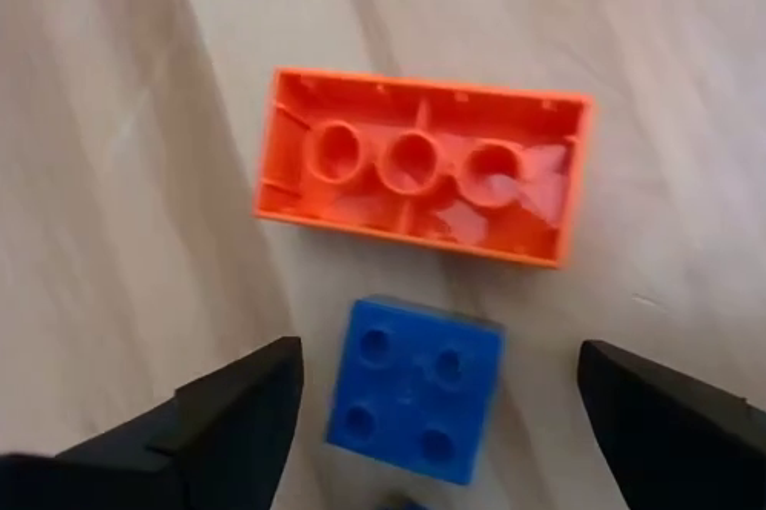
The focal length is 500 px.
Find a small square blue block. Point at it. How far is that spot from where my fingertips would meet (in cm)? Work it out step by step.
Where the fingertips would meet: at (451, 355), depth ≈ 10.9 cm
Small square blue block: at (418, 375), depth ≈ 10.1 cm
Forward = object depth - fingertip depth = 10.1 - 10.9 = -0.8 cm
Right of the fingertips ≈ -0.8 cm
Down from the fingertips ≈ 0.3 cm
Total distance = √(forward² + right² + down²) = √((-0.8)² + (-0.8)² + 0.3²) = 1.2 cm
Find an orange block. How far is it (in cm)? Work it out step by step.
Location: (421, 162)
Edge pixels: (267, 136), (580, 183)
Size in pixels = √((580 - 267)² + (183 - 136)²) = 317 px
Real size ≈ 6.3 cm
Depth = focal length · real size / size in pixels = 500 · 6.3 / 317 = 9.9 cm
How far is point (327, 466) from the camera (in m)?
0.126
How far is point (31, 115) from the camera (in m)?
0.149
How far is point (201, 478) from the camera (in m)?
0.063
